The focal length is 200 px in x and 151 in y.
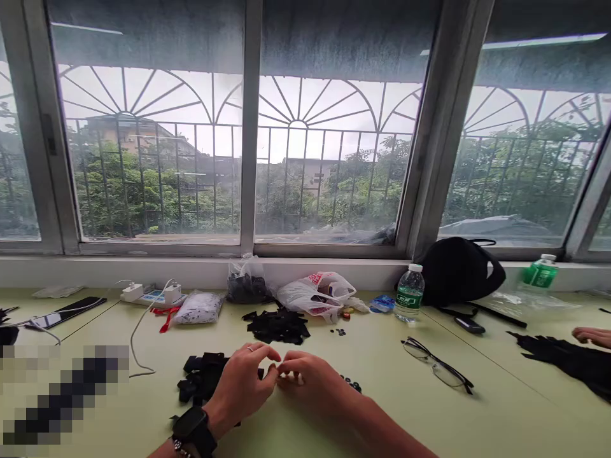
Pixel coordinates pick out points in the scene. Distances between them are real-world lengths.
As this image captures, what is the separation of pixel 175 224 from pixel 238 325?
207.47 inches

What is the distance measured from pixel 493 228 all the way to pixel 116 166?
286.31 inches

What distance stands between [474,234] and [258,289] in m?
1.21

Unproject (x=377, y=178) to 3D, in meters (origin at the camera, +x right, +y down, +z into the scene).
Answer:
(0.964, -0.912, 2.890)

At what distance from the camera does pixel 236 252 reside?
77.3 centimetres

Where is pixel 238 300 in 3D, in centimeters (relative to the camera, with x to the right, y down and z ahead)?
(-21.7, 30.8, 62.6)

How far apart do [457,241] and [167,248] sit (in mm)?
1098

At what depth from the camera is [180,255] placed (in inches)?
29.47

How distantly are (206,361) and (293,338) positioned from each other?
210mm

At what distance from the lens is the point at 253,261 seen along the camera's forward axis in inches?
25.84

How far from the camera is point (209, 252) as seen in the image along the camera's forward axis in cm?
76.0

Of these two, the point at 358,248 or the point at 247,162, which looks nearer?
the point at 247,162

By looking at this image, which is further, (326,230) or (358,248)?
(326,230)

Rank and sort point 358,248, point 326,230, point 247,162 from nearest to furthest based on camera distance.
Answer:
point 247,162, point 358,248, point 326,230

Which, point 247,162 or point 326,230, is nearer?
point 247,162

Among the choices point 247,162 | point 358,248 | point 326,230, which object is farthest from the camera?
point 326,230

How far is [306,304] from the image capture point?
0.60 m

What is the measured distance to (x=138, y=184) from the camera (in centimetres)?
465.3

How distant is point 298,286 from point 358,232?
49.4 centimetres

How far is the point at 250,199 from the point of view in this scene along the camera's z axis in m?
0.72

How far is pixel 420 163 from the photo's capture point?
0.85 m

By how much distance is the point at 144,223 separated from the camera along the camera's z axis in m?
5.07

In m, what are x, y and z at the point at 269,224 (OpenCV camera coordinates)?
(-1.071, -0.183, 5.735)
